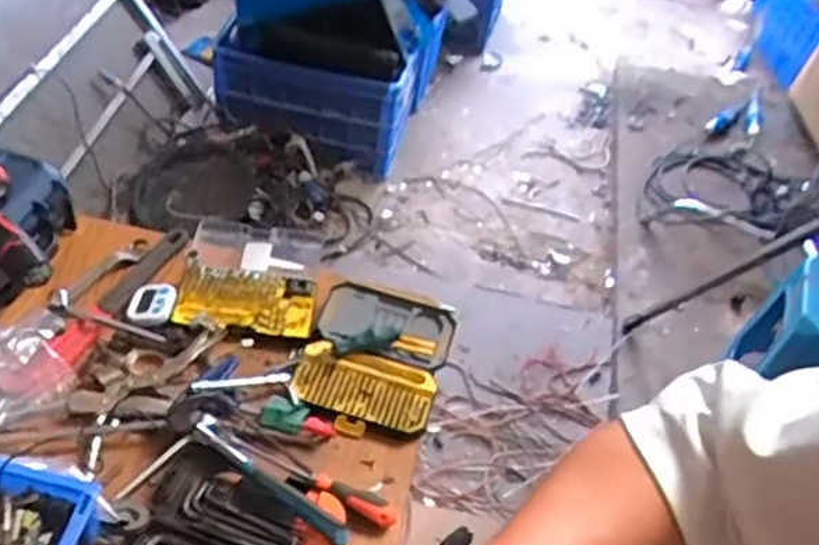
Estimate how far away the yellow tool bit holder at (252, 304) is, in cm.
113.2
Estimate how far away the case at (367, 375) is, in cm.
107.7
